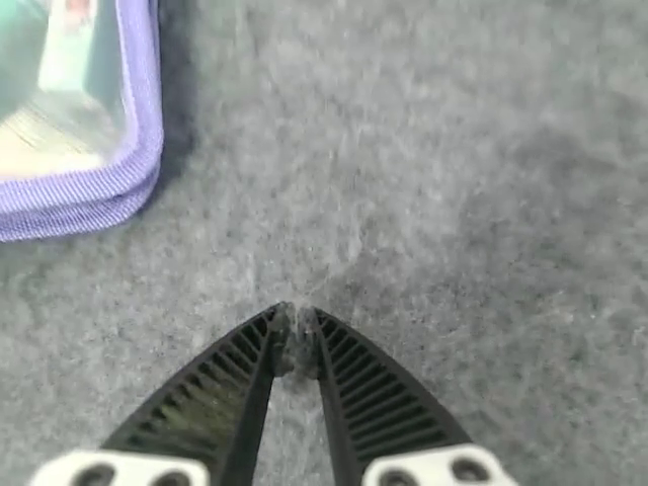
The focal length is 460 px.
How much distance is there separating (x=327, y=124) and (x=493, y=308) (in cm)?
8.3

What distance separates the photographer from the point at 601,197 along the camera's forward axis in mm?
152

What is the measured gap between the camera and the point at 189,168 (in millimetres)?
158

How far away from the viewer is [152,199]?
156 mm

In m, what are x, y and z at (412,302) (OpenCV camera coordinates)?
(0.026, 0.019, 0.147)

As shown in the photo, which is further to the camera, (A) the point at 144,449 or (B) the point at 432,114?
(B) the point at 432,114

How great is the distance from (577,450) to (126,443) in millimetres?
127

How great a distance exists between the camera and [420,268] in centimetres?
14.9

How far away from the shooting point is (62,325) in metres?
0.15

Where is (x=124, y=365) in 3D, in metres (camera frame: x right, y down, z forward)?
(-0.066, 0.039, 0.146)

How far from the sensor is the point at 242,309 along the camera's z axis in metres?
0.15

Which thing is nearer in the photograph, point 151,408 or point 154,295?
point 151,408

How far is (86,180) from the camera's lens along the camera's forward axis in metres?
0.14

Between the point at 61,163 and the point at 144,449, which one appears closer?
the point at 144,449

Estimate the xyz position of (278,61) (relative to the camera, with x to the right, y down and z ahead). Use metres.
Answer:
(-0.019, -0.066, 0.165)

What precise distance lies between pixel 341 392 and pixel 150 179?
9.6 cm

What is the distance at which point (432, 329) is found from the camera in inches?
5.72

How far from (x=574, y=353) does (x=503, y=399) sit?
2.7 cm

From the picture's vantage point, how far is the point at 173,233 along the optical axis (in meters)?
0.15

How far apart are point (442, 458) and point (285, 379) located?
7.3 cm

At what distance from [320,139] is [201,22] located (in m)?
0.06
